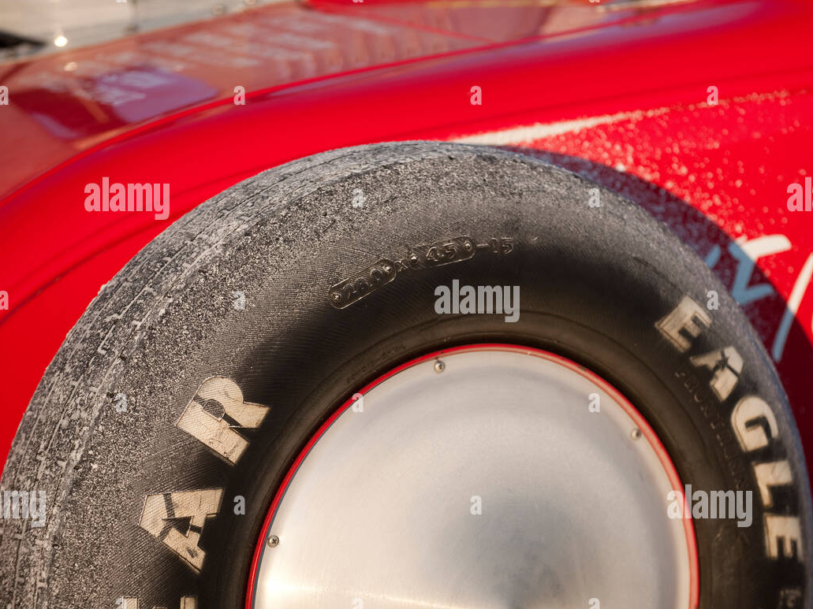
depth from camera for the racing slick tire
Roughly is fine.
approx. 1.2m
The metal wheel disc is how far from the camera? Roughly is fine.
approx. 1.2m
